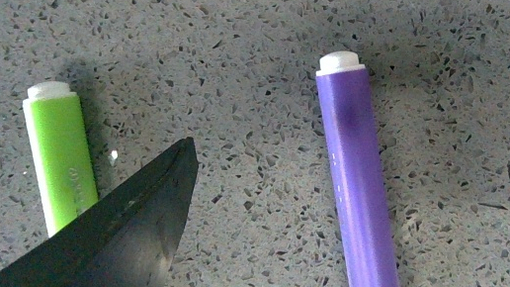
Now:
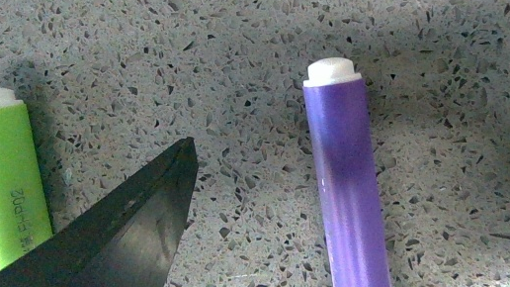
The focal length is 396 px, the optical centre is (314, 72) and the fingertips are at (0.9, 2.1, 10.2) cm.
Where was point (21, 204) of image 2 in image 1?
[74, 181]
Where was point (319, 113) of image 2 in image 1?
[330, 100]
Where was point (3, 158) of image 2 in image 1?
[57, 142]
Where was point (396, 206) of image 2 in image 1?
[397, 180]
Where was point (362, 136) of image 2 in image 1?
[366, 118]
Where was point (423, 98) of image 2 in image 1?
[418, 86]
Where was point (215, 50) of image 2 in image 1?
[240, 48]
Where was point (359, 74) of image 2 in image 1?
[363, 65]
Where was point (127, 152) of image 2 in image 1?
[164, 137]
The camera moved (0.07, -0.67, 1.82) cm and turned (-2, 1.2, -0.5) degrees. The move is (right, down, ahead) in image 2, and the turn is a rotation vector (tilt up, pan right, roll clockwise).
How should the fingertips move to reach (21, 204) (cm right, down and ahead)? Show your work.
Match in image 1: (74, 181)
Lens distortion: small
With the camera's turn undone = (74, 181) rotated by (2, -1.2, 0.5) degrees = (64, 165)
Shift in x = 64 − 21 = 43 px
Pixels from centre = 64 − 314 = -250 px
Depth = (focal length × move right − pixels from centre × move ahead) / shift = (396 × 0.07 − (-250) × 1.82) / 43 = (27.72 − (-455)) / 43 = 482.72 / 43 = 11.2 cm
Right of the camera = (x − centre x) × depth / focal length = (21 − 314) × 11.2 / 396 = -8.3 cm
Down from the camera = (y − centre y) × depth / focal length = (204 − 72) × 11.2 / 396 = 3.7 cm
Offset = (right, down, depth) − fingertips = (-8.3, 3.7, 11.2) − (0.9, 2.1, 10.2) = (-9.2, 1.6, 1.0) cm
If I closed now, would that point be between the fingertips? no
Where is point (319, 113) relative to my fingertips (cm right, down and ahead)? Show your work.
Match in image 1: (330, 100)
Lens distortion: small
With the camera's turn undone = (330, 100) rotated by (2, -1.2, 0.5) degrees = (321, 86)
Shift in y = 86 − 113 = -27 px
Pixels from centre = 86 − 72 = 14 px
Depth = (focal length × move down − pixels from centre × move ahead) / shift = (396 × (-0.67) − 14 × 1.82) / (-27) = (-265.32 − 25.48) / (-27) = -290.8 / (-27) = 10.8 cm
Right of the camera = (x − centre x) × depth / focal length = (319 − 314) × 10.8 / 396 = 0.1 cm
Down from the camera = (y − centre y) × depth / focal length = (113 − 72) × 10.8 / 396 = 1.1 cm
Offset = (right, down, depth) − fingertips = (0.1, 1.1, 10.8) − (0.9, 2.1, 10.2) = (-0.8, -1.0, 0.6) cm
If I closed now, would that point be between the fingertips? maybe
